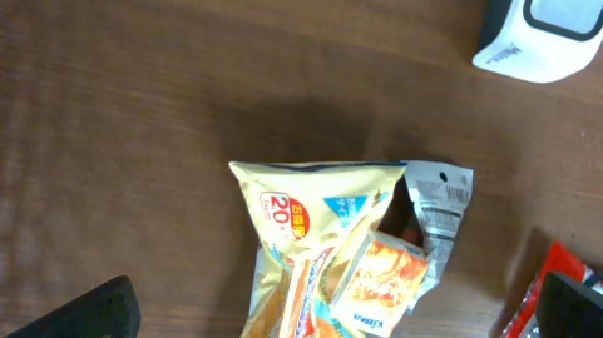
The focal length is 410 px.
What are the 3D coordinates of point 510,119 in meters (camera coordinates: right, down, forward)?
(0.201, -0.047, 0.371)

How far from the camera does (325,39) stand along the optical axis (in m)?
0.35

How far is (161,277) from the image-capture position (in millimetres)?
343

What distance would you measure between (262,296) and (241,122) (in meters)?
0.14

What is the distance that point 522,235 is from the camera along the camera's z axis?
378mm

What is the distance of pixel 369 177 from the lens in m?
0.30

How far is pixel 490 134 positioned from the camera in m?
0.37

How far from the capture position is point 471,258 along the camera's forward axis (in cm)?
37.3

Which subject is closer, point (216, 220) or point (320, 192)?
point (320, 192)

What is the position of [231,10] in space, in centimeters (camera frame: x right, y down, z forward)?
(-5.8, -13.2, 33.9)

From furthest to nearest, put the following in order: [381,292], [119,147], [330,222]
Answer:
[119,147] → [381,292] → [330,222]

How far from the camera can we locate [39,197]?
33.0cm

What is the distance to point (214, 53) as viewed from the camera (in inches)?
13.35

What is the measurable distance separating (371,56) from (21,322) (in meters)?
0.35

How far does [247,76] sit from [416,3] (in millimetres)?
167

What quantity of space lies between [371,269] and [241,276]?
11.3cm

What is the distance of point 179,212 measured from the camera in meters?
0.34

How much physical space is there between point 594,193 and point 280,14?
0.35 m

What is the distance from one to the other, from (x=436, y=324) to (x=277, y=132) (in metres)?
0.23

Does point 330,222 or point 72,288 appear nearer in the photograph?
point 330,222

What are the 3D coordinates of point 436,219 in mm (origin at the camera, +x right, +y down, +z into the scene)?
(112, 42, 328)

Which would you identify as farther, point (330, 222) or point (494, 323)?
point (494, 323)

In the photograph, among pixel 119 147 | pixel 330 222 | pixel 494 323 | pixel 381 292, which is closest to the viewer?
pixel 330 222
